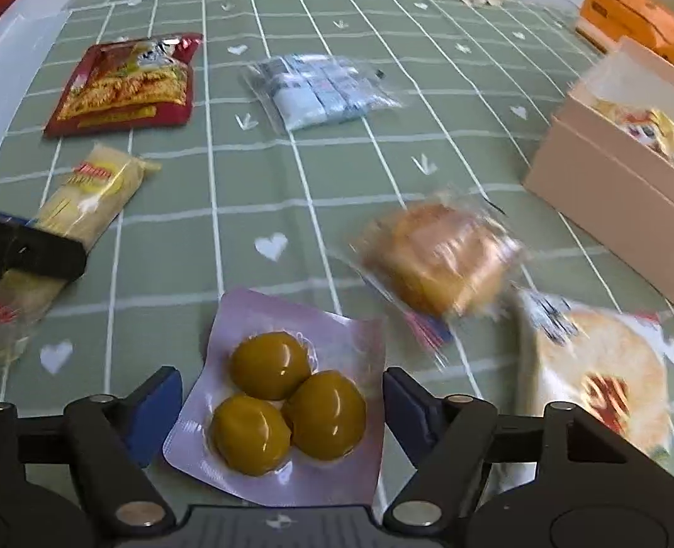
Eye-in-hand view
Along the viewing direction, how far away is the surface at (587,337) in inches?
7.0 inches

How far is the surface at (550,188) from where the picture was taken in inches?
9.7 inches

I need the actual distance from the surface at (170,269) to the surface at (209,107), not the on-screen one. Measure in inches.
5.0 inches

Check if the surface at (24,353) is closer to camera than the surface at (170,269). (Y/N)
Y

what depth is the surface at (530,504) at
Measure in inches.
2.3 inches

